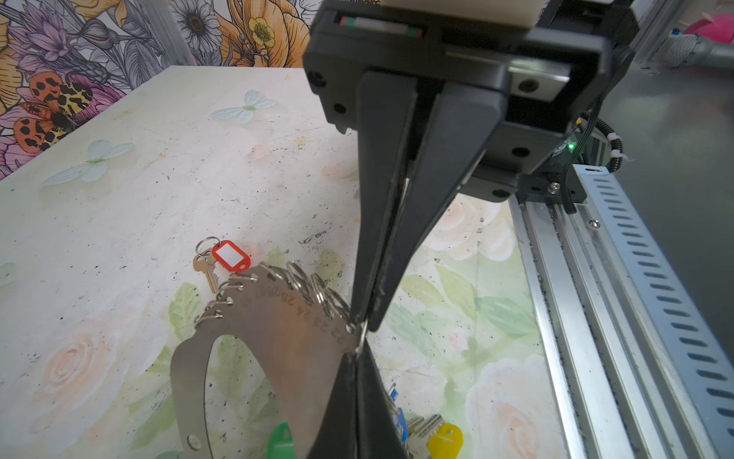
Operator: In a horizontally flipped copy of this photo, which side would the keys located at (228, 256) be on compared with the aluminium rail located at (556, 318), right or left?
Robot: Right.
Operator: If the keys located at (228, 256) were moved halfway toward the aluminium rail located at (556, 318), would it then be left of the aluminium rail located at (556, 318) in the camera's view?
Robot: Yes.
